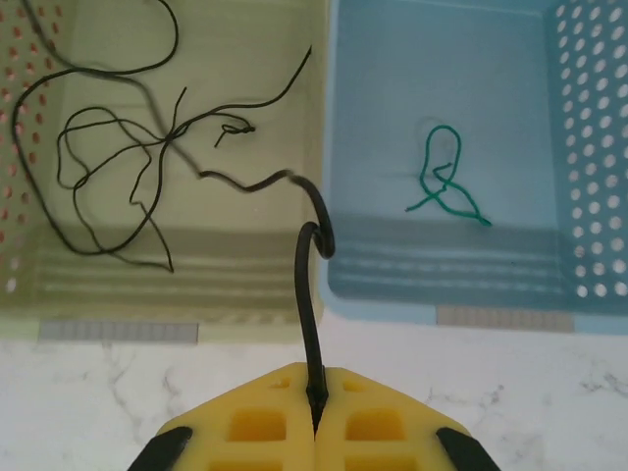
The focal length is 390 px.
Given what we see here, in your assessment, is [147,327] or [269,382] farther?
[147,327]

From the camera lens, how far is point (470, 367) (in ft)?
0.945

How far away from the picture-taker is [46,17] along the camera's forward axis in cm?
28.0

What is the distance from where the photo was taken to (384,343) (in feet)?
0.941

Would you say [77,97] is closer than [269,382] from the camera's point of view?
No

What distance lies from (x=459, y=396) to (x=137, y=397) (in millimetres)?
231

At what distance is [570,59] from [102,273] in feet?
1.316

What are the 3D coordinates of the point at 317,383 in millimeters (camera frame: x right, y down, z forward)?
(1, 30, 79)

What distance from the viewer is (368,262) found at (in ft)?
0.965

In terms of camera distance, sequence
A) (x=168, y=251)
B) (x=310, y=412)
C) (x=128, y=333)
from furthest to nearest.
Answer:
(x=168, y=251) > (x=128, y=333) > (x=310, y=412)

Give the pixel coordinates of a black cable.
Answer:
(304, 295)

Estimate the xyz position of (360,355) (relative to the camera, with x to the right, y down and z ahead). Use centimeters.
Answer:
(3.4, 8.6, 28.4)

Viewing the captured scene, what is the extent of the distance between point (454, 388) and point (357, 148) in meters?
0.196

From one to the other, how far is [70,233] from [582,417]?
15.84 inches

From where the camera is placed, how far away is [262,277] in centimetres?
28.7

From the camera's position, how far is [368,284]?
292mm

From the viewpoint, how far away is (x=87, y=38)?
1.012 feet

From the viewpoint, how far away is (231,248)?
0.288 metres
